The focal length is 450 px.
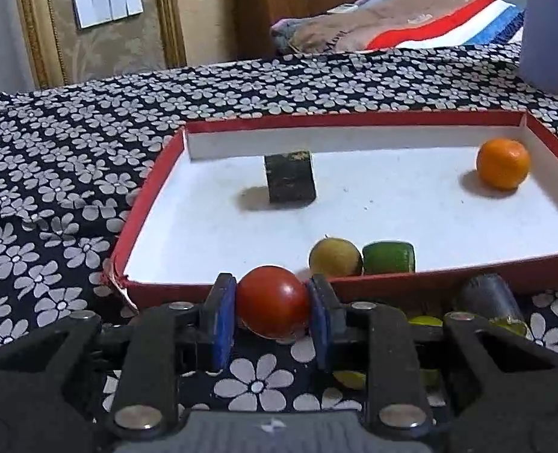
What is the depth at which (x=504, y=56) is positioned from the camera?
2.079ft

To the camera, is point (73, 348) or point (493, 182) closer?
point (73, 348)

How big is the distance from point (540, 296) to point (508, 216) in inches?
3.08

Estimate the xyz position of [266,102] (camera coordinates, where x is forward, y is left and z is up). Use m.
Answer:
(0.510, 0.014, 0.144)

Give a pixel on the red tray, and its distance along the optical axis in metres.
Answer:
(155, 192), 0.311 metres

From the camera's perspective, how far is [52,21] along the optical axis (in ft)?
2.69

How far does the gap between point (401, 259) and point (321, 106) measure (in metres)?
0.30

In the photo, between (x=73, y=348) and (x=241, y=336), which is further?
(x=241, y=336)

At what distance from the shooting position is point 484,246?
0.28 metres

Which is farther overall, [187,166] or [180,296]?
[187,166]

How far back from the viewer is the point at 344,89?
0.53m

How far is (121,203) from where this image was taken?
1.123 feet

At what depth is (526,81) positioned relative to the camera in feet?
1.76

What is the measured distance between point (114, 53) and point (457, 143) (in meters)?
0.89

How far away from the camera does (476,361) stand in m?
0.08

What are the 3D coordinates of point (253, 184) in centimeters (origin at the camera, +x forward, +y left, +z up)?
(35.3, 2.0, 3.2)

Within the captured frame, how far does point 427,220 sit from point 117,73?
936mm

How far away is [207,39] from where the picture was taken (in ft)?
3.95

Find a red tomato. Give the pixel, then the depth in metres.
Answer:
(272, 294), 0.138 metres
